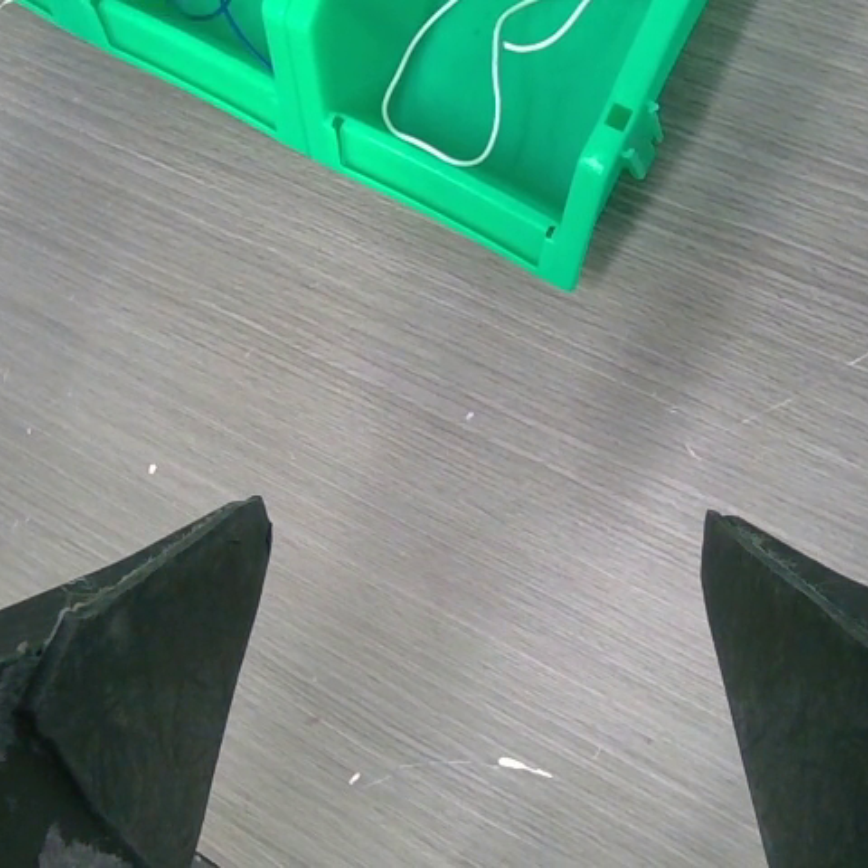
Operator: how far is the hand from the green plastic divided bin near (532, 203) at the finger tips
I need it in centimeters.
Robot: about 17.1 cm
